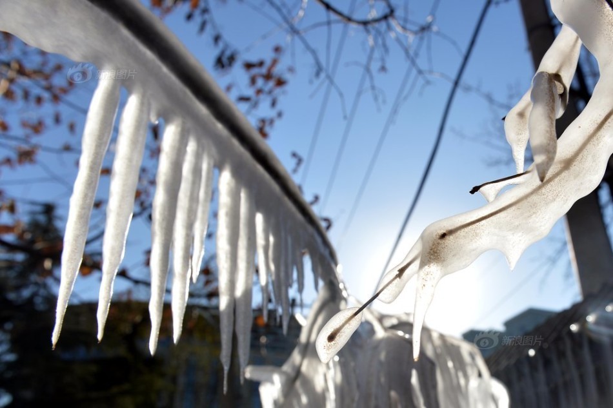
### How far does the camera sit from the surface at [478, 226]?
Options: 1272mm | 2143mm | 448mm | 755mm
448mm

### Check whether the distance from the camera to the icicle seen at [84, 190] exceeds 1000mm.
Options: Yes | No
No

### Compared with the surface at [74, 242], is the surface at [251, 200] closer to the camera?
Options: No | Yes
No

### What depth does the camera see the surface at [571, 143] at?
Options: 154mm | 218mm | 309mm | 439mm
439mm

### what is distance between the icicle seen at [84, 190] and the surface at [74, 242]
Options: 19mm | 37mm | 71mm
37mm

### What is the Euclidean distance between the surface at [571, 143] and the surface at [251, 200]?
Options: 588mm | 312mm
312mm

